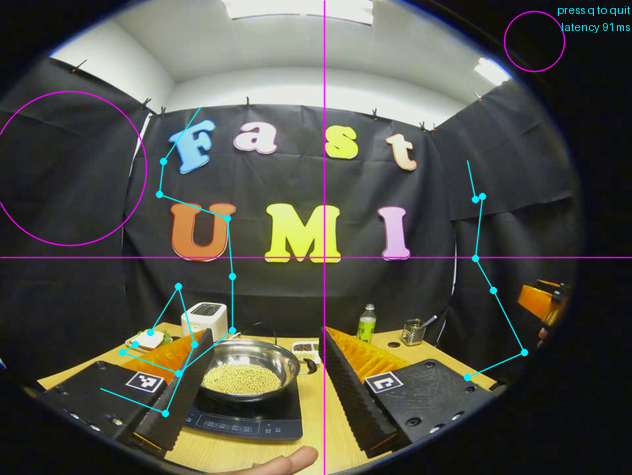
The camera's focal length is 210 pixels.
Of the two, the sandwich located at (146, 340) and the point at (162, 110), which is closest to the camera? the sandwich located at (146, 340)
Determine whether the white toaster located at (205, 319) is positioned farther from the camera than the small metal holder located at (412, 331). nope
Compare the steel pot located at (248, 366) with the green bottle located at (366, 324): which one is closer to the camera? the steel pot
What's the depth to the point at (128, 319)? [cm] 64.5 cm
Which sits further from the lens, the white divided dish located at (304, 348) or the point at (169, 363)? the white divided dish located at (304, 348)
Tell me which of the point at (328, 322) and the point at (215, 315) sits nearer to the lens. the point at (215, 315)
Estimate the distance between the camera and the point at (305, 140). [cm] 102.9 cm
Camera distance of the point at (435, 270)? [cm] 95.3 cm
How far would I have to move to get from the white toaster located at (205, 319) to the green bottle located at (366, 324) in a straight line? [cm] 53.6 cm
